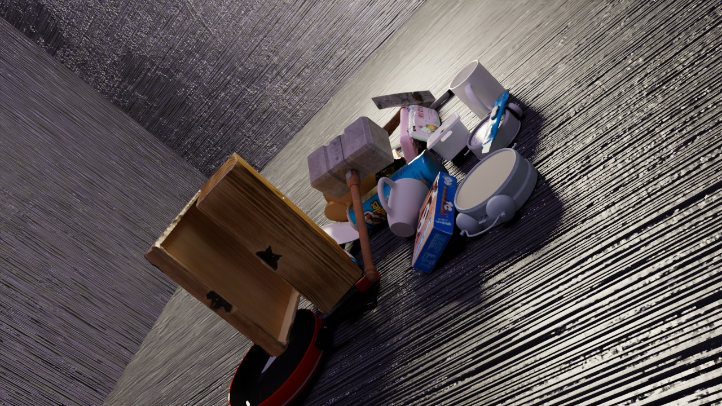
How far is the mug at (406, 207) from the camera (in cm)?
91.9
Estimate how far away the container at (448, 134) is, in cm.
98.9
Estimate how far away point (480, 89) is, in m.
0.956
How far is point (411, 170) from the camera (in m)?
0.987
